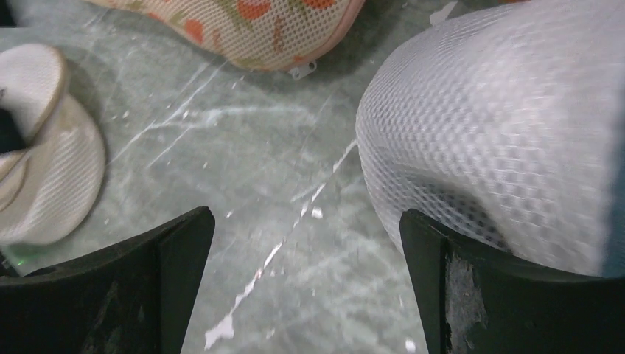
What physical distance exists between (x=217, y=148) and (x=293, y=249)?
0.105 meters

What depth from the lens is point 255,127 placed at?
257mm

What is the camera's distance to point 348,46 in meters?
0.237

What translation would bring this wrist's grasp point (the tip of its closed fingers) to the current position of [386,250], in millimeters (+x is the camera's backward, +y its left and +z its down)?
(-77, -54, 34)

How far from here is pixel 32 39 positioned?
33.3 cm

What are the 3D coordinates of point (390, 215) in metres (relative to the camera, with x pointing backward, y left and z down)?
(-0.158, -0.036, 0.020)

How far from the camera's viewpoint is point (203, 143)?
0.888 feet

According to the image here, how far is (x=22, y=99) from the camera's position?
0.873 feet

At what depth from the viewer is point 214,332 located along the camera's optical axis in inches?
10.40

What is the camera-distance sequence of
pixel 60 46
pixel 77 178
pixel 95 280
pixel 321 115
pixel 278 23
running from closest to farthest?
pixel 95 280 < pixel 278 23 < pixel 321 115 < pixel 77 178 < pixel 60 46

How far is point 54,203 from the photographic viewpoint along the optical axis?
27.8cm

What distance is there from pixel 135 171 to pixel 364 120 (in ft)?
0.769

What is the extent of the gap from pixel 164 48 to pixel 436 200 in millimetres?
274

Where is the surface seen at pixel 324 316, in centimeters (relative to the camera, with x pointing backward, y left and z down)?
(-23.8, -0.5, 10.5)

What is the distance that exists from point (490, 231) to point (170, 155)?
259 millimetres

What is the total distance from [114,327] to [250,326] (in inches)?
7.71

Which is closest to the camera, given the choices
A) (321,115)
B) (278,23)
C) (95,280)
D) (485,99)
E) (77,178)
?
(95,280)

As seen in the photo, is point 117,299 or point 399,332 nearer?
point 117,299

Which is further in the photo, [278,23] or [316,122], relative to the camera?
[316,122]

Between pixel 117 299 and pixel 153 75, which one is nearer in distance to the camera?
pixel 117 299

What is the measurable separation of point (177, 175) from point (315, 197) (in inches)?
4.98

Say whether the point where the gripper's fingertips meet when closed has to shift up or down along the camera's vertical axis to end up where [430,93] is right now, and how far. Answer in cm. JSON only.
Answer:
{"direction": "up", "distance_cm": 4.9}

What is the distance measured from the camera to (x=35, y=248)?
12.85 inches

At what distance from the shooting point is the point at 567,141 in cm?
8.2

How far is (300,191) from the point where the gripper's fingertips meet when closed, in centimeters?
9.7

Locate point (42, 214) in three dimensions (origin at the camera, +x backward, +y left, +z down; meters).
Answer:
(-0.276, 0.241, 0.034)

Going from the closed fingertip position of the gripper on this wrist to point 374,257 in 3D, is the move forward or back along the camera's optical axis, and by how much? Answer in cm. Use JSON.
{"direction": "forward", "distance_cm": 7.9}
